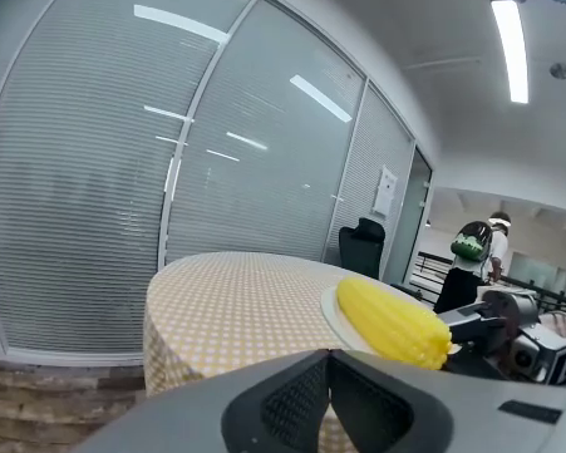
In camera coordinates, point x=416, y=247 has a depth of 2.47 m.
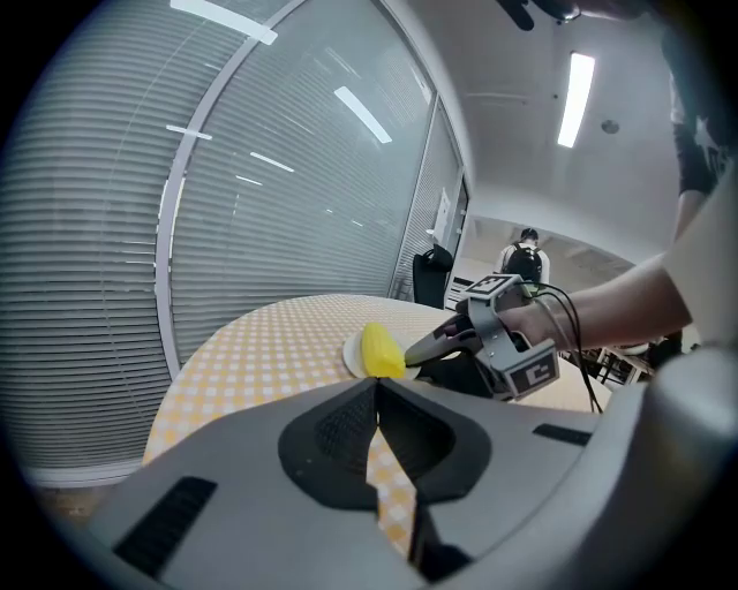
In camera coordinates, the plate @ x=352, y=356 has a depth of 0.26 m.
